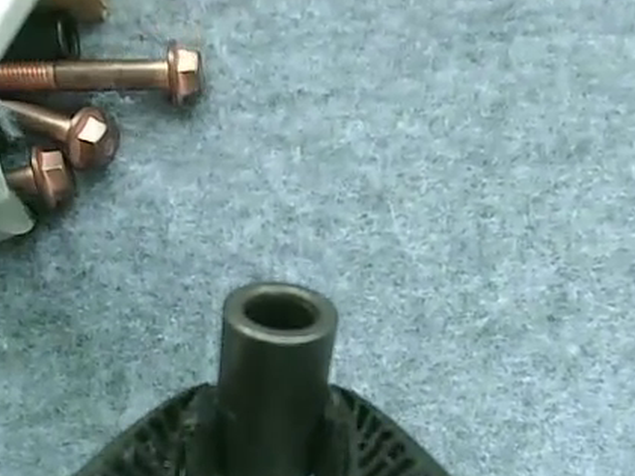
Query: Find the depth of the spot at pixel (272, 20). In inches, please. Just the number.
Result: 9.1
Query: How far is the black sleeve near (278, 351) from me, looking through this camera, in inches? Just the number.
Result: 4.0
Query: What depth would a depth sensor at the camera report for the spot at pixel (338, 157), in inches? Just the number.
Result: 8.8
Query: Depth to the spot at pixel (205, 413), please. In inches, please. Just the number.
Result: 4.5
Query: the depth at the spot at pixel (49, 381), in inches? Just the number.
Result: 8.4
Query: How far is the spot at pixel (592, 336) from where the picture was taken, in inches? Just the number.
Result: 8.5
